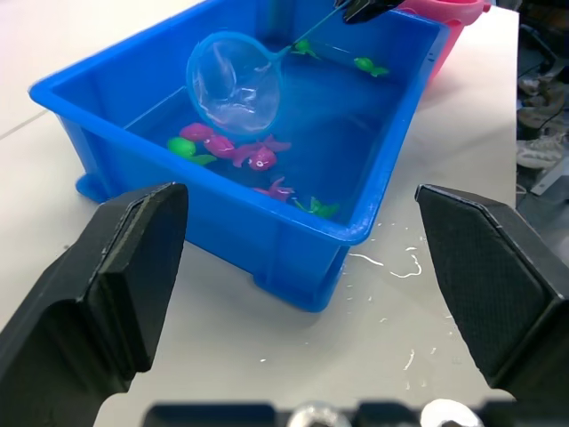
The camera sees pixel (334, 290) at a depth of 22.2 cm.
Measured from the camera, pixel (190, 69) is 23.7 cm away.
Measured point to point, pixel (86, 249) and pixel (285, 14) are 37.7 cm apart.
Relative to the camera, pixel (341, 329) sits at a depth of 20.6 cm.
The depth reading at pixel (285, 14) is 36.9 cm.
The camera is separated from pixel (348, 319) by 21.1 cm.
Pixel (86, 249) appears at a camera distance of 6.1 cm.
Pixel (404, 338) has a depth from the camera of 20.8 cm.
